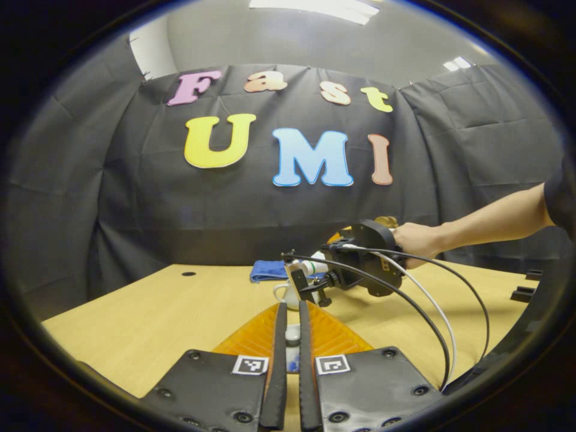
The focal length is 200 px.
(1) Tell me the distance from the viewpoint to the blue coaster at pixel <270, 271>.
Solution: Looks like 25.1 inches.
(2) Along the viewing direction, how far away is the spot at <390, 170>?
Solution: Roughly 36.1 inches from the viewpoint.
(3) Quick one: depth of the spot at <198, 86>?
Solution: It's 32.5 inches away.
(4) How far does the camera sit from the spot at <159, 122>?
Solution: The depth is 30.1 inches.
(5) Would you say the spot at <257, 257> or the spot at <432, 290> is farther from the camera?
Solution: It's the spot at <257, 257>.
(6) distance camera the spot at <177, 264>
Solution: Approximately 30.5 inches.
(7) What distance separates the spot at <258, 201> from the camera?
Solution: About 31.8 inches from the camera.
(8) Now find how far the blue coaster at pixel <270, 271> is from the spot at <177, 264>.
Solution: roughly 19.2 inches
